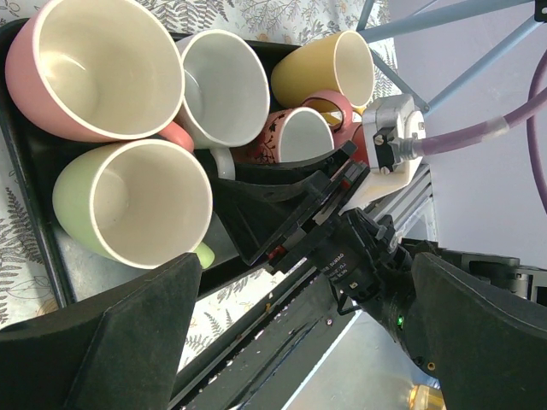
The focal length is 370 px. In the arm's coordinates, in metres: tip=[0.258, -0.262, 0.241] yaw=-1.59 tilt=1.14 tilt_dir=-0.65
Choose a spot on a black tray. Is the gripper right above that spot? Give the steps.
Black tray: pixel (41, 153)
Spot straight below the gripper: (85, 223)
Error right in the image ≈ -0.029 m
Error up in the image ≈ 0.052 m
Image right, in the arm's axes = (cos(yaw), sin(yaw)) = (cos(-1.59), sin(-1.59)) = (-0.019, -1.000)
Image up, in the arm's axes = (-sin(yaw), cos(yaw)) = (1.000, -0.019)
Move = error right × image right + error up × image up = -0.029 × (-0.019, -1.000) + 0.052 × (1.000, -0.019) = (0.053, 0.028) m
Goal = tip + move = (0.258, -0.262) + (0.053, 0.028) = (0.311, -0.234) m
Distance to move = √(0.053² + 0.028²) = 0.060 m
Lined up (within 0.02 m)? 0.060 ≥ 0.02, so no
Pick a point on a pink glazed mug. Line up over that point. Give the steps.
Pink glazed mug: pixel (94, 70)
Spot straight below the gripper: (85, 223)
Error right in the image ≈ 0.004 m
Error up in the image ≈ 0.117 m
Image right, in the arm's axes = (cos(yaw), sin(yaw)) = (cos(-1.59), sin(-1.59)) = (-0.019, -1.000)
Image up, in the arm's axes = (-sin(yaw), cos(yaw)) = (1.000, -0.019)
Move = error right × image right + error up × image up = 0.004 × (-0.019, -1.000) + 0.117 × (1.000, -0.019) = (0.117, -0.006) m
Goal = tip + move = (0.258, -0.262) + (0.117, -0.006) = (0.375, -0.268) m
Distance to move = √(0.117² + (-0.006)²) = 0.117 m
Lined up to begin with (within 0.02 m)? 0.117 ≥ 0.02, so no
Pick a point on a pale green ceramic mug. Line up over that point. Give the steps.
Pale green ceramic mug: pixel (132, 191)
Spot straight below the gripper: (85, 223)
Error right in the image ≈ 0.027 m
Error up in the image ≈ 0.025 m
Image right, in the arm's axes = (cos(yaw), sin(yaw)) = (cos(-1.59), sin(-1.59)) = (-0.019, -1.000)
Image up, in the arm's axes = (-sin(yaw), cos(yaw)) = (1.000, -0.019)
Move = error right × image right + error up × image up = 0.027 × (-0.019, -1.000) + 0.025 × (1.000, -0.019) = (0.024, -0.027) m
Goal = tip + move = (0.258, -0.262) + (0.024, -0.027) = (0.282, -0.289) m
Distance to move = √(0.024² + (-0.027)²) = 0.036 m
Lined up to begin with (within 0.02 m)? 0.036 ≥ 0.02, so no
